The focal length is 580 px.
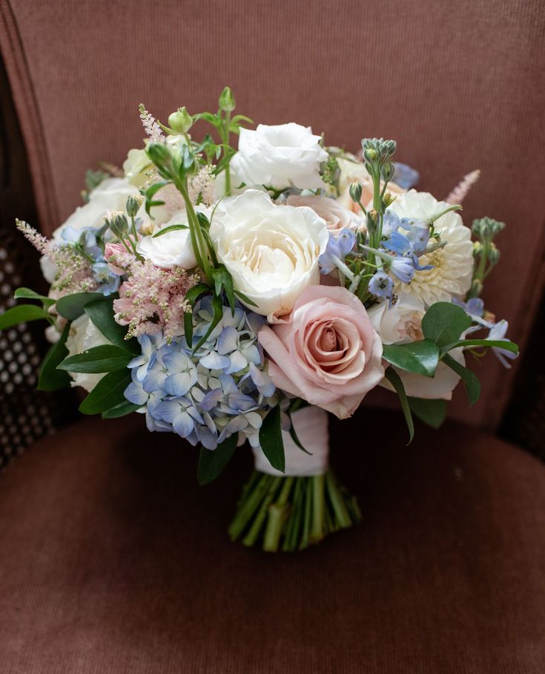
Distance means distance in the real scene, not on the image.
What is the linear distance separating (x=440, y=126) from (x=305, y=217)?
339mm

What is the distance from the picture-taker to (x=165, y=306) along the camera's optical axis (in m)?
0.50

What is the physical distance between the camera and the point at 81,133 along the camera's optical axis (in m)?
0.79

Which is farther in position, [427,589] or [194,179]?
[427,589]

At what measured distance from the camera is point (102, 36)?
741mm

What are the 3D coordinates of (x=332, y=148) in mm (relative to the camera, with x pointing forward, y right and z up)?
(670, 69, 217)

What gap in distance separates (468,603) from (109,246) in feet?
1.77

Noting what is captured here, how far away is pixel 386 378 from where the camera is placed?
564 mm

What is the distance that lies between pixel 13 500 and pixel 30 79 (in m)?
0.56

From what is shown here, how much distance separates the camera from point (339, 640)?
61 centimetres

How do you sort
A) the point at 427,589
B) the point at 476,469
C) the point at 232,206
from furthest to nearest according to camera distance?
1. the point at 476,469
2. the point at 427,589
3. the point at 232,206

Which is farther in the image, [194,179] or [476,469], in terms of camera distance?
[476,469]

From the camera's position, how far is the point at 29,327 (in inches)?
34.4

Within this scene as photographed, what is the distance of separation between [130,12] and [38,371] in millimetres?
510

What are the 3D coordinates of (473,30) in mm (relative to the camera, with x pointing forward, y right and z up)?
(698, 241, 368)

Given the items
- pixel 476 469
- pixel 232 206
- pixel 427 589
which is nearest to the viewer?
pixel 232 206

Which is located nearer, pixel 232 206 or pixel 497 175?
pixel 232 206

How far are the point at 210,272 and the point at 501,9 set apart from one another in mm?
495

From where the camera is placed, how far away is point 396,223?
513 mm

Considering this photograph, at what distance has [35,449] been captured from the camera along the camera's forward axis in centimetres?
85

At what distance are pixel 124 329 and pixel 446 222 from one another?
1.11ft

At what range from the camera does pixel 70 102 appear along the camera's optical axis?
0.77 meters

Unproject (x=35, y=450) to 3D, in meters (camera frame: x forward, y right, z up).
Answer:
(0.85, -0.35, -0.16)
